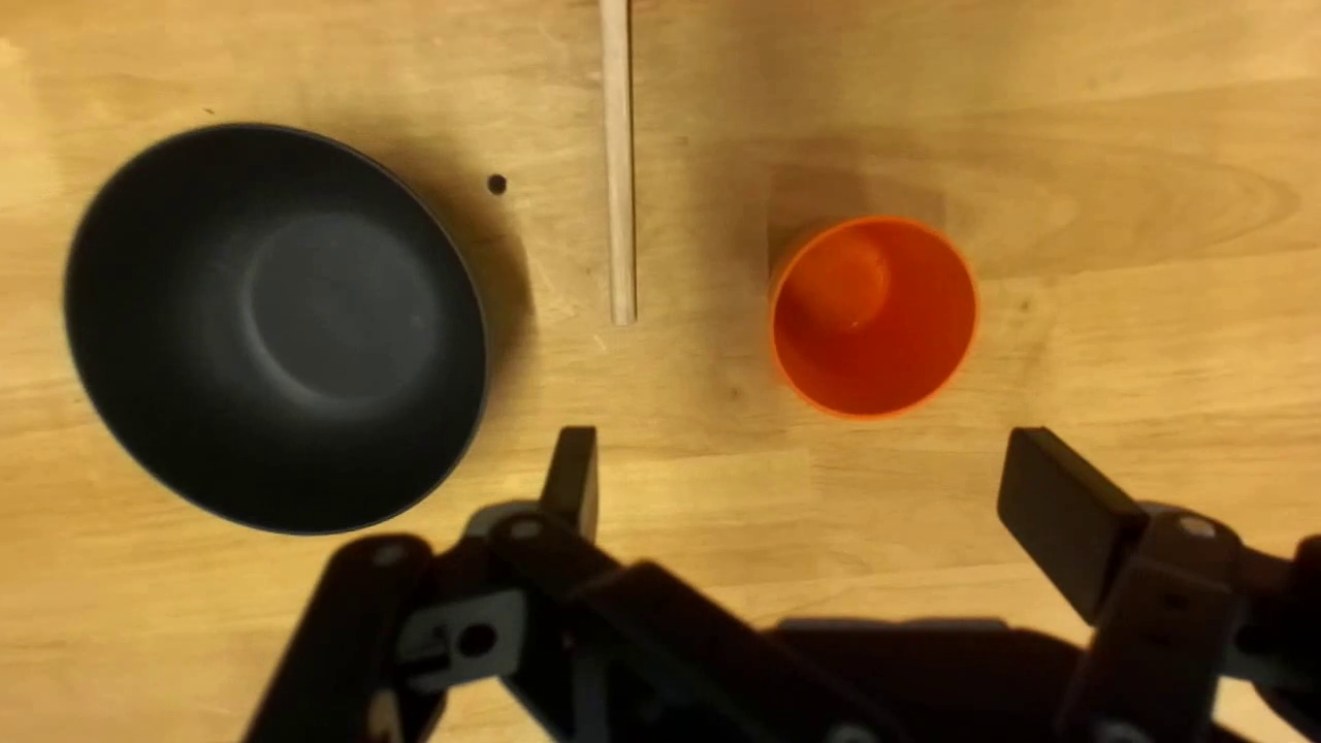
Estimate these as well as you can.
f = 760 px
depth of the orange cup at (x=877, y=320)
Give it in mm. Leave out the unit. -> 346
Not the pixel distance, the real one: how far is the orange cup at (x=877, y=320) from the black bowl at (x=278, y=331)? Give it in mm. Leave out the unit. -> 285
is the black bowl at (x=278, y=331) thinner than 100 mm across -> No.
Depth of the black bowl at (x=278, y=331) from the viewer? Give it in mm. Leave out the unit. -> 367
